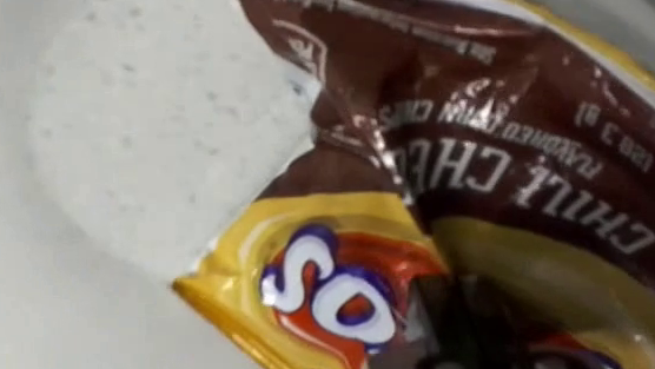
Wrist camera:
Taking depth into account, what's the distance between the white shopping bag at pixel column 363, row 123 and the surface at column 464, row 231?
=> There isn't a white shopping bag in this view.
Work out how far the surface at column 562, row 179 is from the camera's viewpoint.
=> Looks like 16.3 cm.
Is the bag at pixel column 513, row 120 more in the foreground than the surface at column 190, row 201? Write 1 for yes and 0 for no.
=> 1
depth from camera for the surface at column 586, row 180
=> About 16.2 cm from the camera.
